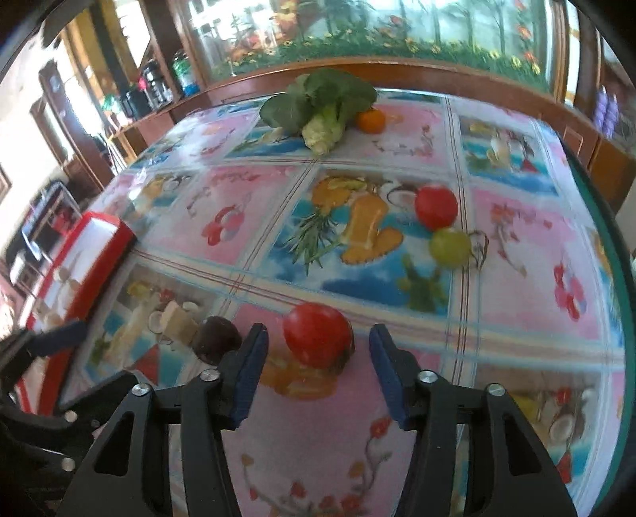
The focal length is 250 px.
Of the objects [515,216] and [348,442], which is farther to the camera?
[515,216]

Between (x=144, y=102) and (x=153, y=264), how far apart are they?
5.641 feet

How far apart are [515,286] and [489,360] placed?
55 mm

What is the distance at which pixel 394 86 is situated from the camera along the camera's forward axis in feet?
2.57

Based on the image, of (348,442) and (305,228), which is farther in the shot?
(305,228)

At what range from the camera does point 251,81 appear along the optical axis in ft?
3.05

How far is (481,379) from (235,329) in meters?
0.14

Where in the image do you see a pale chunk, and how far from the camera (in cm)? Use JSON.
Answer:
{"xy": [179, 320], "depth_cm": 12.7}

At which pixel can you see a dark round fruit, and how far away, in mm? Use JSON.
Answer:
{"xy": [217, 338], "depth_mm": 117}

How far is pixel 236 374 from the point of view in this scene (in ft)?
0.25

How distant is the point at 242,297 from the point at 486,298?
6.09 inches

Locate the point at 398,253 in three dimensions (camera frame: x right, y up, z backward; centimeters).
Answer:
(5.3, 0.8, -15.2)

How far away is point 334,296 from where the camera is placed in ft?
0.47

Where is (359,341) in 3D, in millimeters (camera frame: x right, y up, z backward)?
(23, -40, -125)

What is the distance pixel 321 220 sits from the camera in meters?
0.18

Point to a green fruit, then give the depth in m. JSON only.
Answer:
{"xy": [450, 245], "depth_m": 0.126}

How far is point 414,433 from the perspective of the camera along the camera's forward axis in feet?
0.30

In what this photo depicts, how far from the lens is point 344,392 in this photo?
111mm

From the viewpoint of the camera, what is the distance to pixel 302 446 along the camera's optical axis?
0.10m

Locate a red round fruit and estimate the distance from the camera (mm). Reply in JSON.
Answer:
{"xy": [318, 334], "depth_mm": 106}

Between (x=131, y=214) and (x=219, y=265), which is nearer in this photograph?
(x=219, y=265)

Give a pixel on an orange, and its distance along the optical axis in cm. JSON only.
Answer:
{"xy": [371, 119], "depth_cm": 23.3}

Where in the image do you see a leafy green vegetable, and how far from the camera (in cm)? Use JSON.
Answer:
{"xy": [322, 103], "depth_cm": 21.2}
